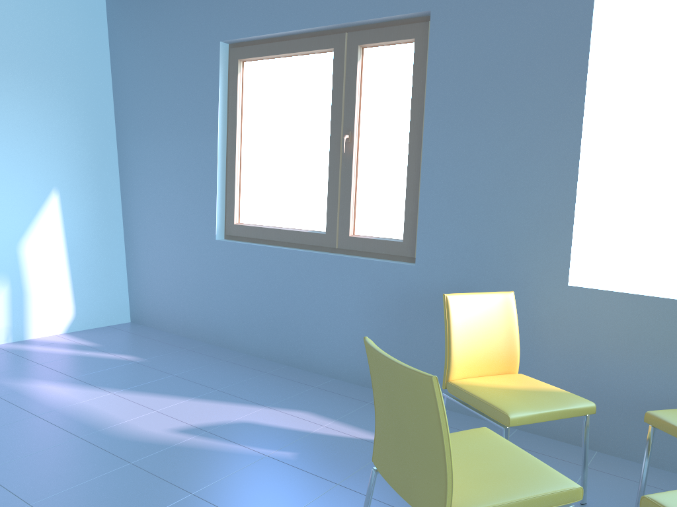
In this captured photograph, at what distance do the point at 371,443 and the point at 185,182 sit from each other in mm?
2287

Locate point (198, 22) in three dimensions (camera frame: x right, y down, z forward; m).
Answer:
(-0.91, -1.50, 3.81)

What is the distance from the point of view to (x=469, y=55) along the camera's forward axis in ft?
9.11

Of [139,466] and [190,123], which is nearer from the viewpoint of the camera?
[139,466]

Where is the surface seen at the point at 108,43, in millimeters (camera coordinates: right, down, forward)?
(-1720, -1567, 4377)

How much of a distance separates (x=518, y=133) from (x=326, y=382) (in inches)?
65.9

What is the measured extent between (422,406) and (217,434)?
58.7 inches

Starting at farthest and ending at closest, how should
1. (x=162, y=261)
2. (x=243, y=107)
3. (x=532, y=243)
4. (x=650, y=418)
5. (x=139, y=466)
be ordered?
1. (x=162, y=261)
2. (x=243, y=107)
3. (x=532, y=243)
4. (x=139, y=466)
5. (x=650, y=418)

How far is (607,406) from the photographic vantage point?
99.3 inches

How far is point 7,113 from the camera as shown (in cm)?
377

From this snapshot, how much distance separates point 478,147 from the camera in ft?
9.11

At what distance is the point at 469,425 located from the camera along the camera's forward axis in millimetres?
2784

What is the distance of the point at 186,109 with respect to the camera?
3939mm

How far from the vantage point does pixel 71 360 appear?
11.4 feet

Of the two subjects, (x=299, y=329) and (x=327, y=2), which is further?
(x=299, y=329)

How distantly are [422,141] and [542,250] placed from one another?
32.7 inches

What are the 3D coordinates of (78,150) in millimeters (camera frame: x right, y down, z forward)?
(-1844, -729, 4156)

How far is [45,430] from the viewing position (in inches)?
99.2

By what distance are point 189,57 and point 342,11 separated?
1.24 m

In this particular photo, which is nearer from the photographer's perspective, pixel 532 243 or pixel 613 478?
pixel 613 478

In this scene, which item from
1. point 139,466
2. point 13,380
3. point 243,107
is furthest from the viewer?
point 243,107

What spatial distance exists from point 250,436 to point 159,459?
1.33ft

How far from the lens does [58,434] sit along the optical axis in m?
2.49
